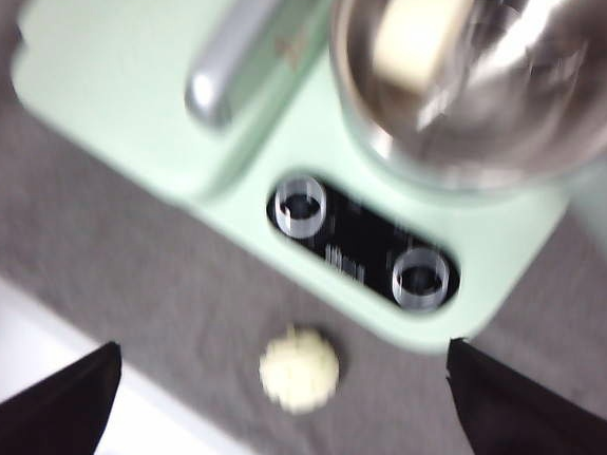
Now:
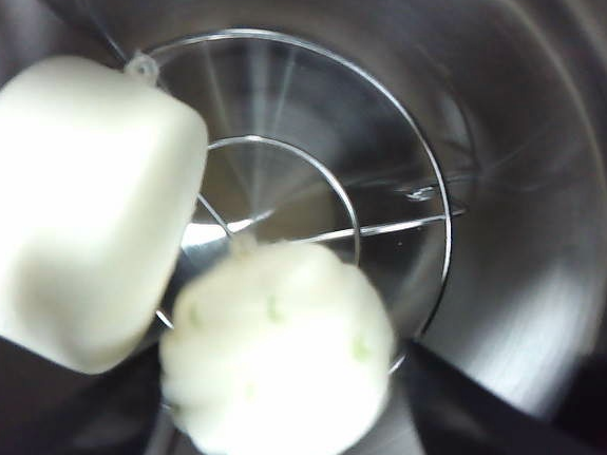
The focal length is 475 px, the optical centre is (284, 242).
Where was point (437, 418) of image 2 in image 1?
on the gripper
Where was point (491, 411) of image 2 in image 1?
on the gripper
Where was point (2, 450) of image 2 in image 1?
on the gripper
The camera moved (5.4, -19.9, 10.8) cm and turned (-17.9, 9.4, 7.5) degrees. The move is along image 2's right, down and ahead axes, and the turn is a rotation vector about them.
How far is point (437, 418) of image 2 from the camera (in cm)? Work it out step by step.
Match in image 1: it moves with the camera, so can't triangulate
Estimated depth ≈ 10.0 cm
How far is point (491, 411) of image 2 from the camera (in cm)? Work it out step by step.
Match in image 1: it moves with the camera, so can't triangulate
Estimated depth ≈ 8.6 cm
